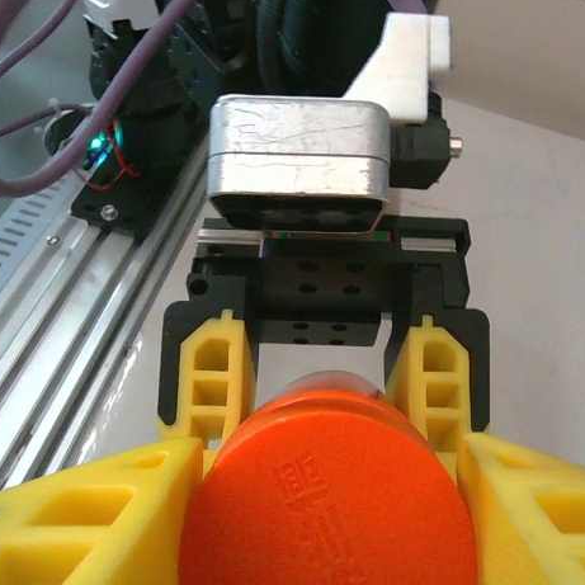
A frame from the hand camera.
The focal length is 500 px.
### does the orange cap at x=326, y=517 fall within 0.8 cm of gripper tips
nope

